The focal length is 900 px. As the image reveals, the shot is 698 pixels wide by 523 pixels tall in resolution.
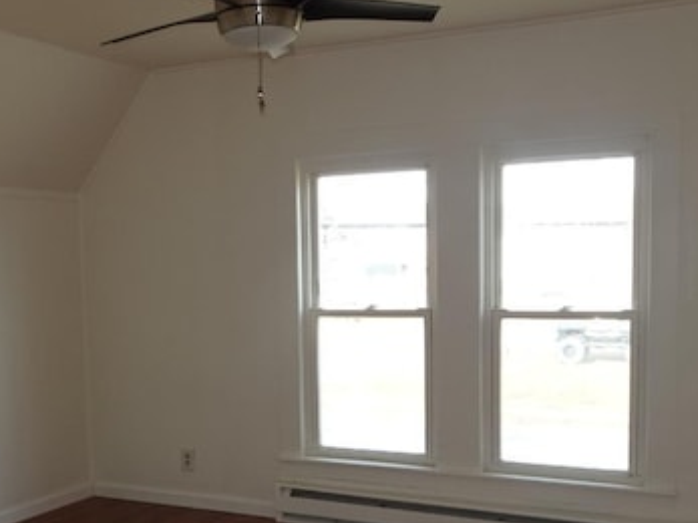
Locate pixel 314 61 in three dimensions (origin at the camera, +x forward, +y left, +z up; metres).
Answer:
(4.87, 0.19, 1.05)

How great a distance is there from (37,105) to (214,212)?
111 cm

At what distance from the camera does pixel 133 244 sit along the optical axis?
211 inches

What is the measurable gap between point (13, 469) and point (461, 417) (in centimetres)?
257

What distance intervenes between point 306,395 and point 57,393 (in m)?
1.58

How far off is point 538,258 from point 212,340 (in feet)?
6.22

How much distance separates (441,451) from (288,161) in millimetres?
1757

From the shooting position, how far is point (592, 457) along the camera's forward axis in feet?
14.2

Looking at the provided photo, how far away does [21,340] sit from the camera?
506 cm

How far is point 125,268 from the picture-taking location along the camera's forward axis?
539 cm

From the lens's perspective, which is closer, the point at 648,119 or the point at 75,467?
the point at 648,119

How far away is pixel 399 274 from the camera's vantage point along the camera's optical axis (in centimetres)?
477

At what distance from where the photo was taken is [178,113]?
5.21 metres

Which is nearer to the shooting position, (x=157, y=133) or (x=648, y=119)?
(x=648, y=119)

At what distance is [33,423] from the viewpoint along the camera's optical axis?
5.11 m

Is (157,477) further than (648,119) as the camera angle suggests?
Yes

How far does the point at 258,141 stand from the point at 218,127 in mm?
270

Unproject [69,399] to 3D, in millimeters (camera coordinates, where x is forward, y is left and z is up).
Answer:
(5387, 1730, -849)

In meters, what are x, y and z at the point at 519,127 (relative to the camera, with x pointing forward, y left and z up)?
(4.43, -0.81, 0.63)

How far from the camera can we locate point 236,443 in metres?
5.09

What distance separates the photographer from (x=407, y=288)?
15.6ft
